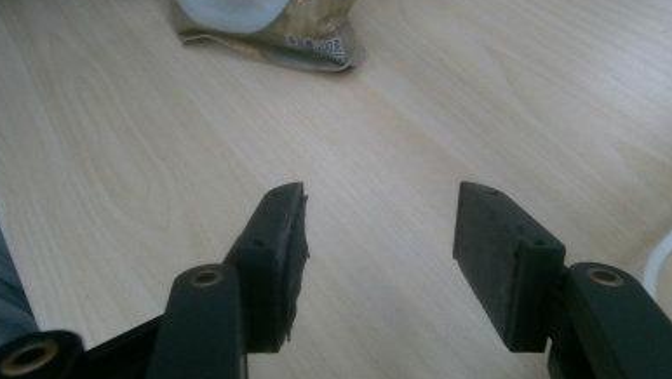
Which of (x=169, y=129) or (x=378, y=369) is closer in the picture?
(x=378, y=369)

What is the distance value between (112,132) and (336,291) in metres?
0.153

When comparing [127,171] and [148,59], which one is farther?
[148,59]

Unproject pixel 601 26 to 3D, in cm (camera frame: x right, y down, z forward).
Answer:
(15.7, -9.6, 21.7)

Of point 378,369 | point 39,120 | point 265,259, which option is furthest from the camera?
point 39,120

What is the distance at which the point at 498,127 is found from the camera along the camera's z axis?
0.621ft

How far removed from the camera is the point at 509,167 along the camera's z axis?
0.178m

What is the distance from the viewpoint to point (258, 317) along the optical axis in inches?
2.87

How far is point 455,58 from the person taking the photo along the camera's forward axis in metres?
0.214

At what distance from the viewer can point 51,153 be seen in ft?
0.679

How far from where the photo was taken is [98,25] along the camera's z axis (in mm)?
256

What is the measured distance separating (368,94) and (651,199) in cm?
14.2

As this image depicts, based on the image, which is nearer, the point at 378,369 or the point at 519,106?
the point at 378,369

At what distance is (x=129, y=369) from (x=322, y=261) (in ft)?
0.344

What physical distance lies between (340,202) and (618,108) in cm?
15.1

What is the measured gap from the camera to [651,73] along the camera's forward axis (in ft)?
0.646

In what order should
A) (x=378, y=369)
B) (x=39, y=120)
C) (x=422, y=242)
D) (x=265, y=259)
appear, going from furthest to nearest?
(x=39, y=120), (x=422, y=242), (x=378, y=369), (x=265, y=259)

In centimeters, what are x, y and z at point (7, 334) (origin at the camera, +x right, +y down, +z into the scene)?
(-16.8, 7.4, 19.8)

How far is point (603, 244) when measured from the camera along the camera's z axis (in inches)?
6.17

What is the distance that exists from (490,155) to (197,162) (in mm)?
146

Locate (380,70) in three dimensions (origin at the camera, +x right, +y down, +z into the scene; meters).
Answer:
(0.026, -0.068, 0.215)

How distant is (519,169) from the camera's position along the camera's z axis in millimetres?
177

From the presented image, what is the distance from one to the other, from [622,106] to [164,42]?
0.876ft
